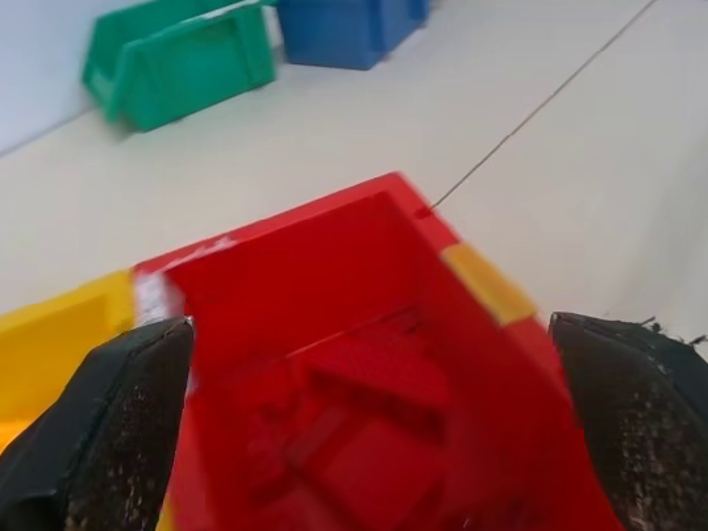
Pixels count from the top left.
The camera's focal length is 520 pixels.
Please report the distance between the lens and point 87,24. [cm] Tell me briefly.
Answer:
It's roughly 53.3 cm from the lens.
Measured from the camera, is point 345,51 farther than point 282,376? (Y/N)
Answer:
Y
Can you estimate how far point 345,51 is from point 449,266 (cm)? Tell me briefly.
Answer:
I get 40.0 cm.
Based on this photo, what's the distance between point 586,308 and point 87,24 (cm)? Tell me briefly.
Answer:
My estimate is 55.1 cm.
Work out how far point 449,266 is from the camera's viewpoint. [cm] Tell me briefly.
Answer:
I'd say 18.7 cm.
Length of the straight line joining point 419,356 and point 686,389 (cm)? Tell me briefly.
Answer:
They're about 17.2 cm apart.
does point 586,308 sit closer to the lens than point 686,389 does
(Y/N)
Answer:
N
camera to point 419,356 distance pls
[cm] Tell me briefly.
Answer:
Roughly 23.6 cm.
